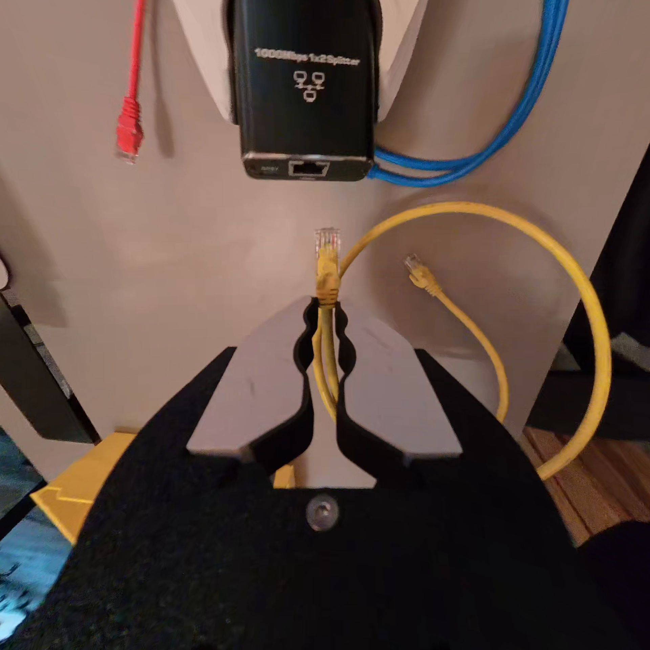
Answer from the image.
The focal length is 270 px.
Find the depth of the table @ (542, 298). Use centimeters. Roughly is fine. Return JSON.
Answer:
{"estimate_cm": 24}
How far is point (288, 219) from where the picture was taken in centimeters? Roughly is fine. Return JSON.
Answer:
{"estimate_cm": 24}
How far off is point (105, 211) from the table @ (542, 298) in centimeters? Roughly is fine. Return JSON.
Answer:
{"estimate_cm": 40}
What's the z-distance of point (105, 211) from the camera in centimeters? Roughly is fine. Return JSON.
Answer:
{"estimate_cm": 25}
What's the 3D distance point (267, 494) to point (339, 159) in centimeters? Roughly is fine. Return JSON.
Answer:
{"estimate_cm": 11}
